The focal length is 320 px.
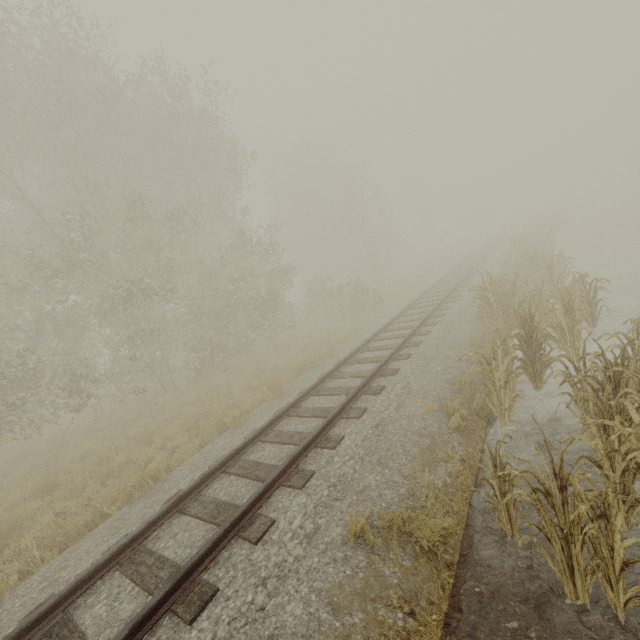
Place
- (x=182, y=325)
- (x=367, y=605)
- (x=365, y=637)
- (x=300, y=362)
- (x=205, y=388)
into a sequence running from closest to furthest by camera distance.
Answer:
(x=365, y=637) → (x=367, y=605) → (x=300, y=362) → (x=205, y=388) → (x=182, y=325)

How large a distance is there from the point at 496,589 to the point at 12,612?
6520 millimetres

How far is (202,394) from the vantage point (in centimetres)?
1366

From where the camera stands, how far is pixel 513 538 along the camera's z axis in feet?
13.1

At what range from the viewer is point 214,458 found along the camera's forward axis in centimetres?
684

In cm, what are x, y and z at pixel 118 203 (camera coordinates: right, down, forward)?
(-869, -502, 1380)

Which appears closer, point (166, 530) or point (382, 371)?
point (166, 530)

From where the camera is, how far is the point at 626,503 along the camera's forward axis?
3494mm

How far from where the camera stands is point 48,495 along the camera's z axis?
28.8 ft

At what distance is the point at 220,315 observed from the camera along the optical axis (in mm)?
17219

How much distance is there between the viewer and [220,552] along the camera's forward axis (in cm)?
423

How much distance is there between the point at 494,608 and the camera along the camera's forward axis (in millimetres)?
3344

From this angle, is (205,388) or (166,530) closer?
(166,530)

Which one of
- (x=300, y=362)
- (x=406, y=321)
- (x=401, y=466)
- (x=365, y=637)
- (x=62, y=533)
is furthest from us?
(x=406, y=321)

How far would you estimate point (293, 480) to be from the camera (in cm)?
513

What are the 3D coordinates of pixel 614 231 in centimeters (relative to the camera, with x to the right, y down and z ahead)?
(2124, -638, 2308)

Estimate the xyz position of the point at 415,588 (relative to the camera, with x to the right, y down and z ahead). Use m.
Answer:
(1.05, 2.94, 3.51)

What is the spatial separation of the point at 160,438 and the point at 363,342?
7.32 metres

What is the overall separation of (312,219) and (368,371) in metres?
27.1

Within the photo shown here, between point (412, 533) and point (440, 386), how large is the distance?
3.64 meters

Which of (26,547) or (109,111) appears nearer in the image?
(26,547)

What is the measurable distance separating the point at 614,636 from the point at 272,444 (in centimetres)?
520
